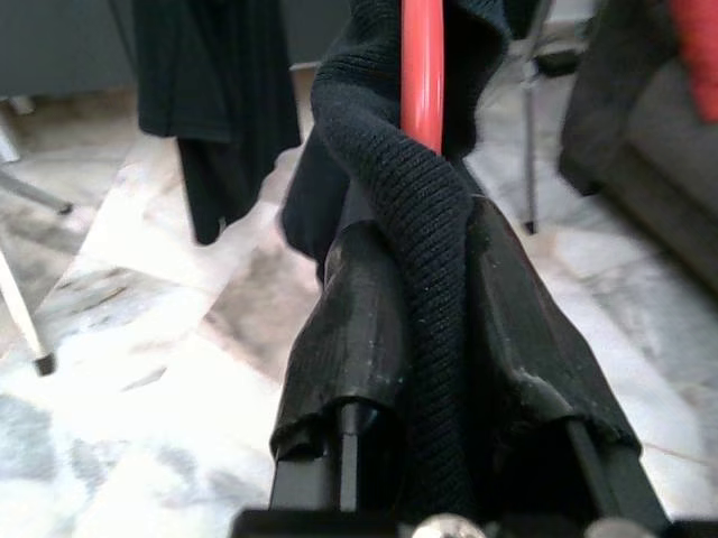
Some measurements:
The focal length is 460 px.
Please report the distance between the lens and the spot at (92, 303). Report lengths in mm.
915 millimetres.

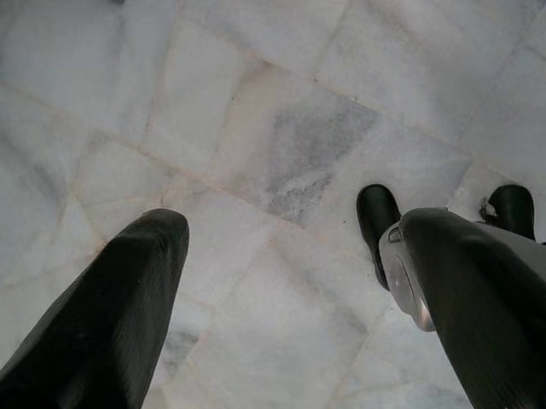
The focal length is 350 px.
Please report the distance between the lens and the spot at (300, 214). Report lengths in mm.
641 millimetres.

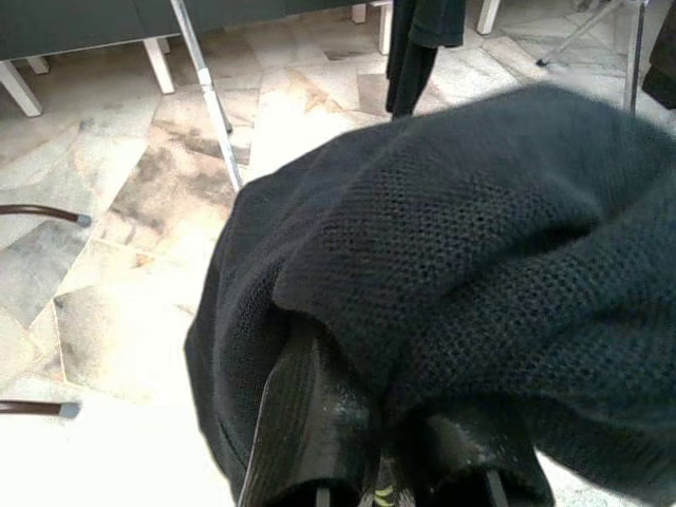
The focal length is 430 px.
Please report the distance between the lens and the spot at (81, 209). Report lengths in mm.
1053 millimetres.

